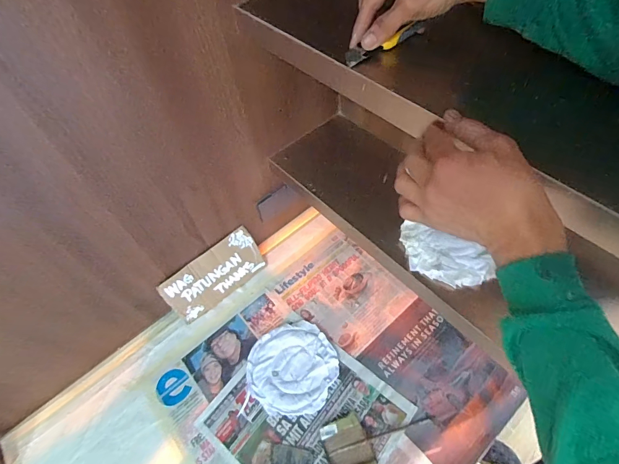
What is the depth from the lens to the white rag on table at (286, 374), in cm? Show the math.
Edges: (296, 321), (296, 417)
True span across the line of sight ≈ 18.9 cm
Span in the image = 417 − 321 = 96 px
Focal length ≈ 370 px
Distance from the camera = focal length × true span ÷ span in the image = 370 × 18.9 ÷ 96 = 72.8 cm
